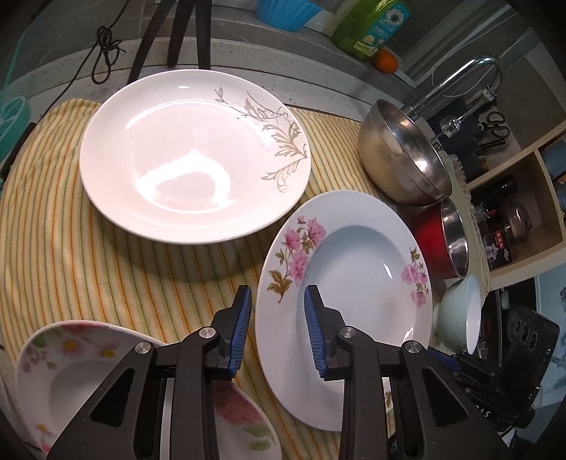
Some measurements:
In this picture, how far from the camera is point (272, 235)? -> 160 millimetres
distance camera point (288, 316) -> 124 millimetres
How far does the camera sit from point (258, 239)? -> 155 millimetres
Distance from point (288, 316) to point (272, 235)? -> 61 millimetres
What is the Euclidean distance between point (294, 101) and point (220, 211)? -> 261 millimetres
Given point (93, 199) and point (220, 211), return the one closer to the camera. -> point (93, 199)
